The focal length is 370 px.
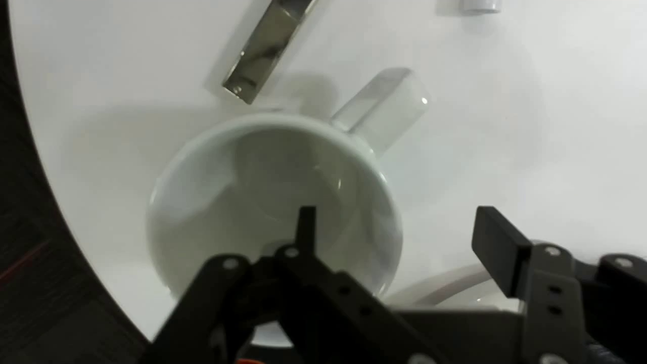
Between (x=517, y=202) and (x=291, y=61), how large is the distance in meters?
0.156

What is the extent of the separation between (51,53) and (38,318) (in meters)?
1.253

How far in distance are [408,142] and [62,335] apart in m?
1.345

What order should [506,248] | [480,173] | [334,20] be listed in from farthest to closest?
1. [480,173]
2. [334,20]
3. [506,248]

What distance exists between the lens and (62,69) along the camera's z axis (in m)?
0.198

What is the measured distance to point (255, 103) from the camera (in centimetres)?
20.4

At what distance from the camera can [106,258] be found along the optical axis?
0.234 meters

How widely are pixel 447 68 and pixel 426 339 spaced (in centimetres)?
15.6

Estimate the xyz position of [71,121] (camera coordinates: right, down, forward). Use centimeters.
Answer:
(-14.2, -3.5, 20.7)

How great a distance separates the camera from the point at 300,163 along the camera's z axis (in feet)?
0.670

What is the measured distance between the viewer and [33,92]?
7.96 inches

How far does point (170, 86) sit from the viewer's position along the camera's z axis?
0.660 feet

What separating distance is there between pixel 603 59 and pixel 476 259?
13.1 cm

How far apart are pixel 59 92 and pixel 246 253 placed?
13.8 cm

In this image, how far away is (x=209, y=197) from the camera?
6.38 inches

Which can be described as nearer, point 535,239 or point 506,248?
point 506,248

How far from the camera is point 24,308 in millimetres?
1096

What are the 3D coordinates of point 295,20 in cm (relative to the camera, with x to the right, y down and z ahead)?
(-1.5, -7.9, 17.9)

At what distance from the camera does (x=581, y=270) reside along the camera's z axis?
4.65 inches

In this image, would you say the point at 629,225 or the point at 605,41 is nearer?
the point at 605,41

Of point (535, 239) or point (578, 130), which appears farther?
point (535, 239)

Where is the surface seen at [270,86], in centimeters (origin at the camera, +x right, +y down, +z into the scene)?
(-3.0, -5.3, 20.2)

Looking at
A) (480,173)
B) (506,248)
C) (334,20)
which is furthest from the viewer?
(480,173)
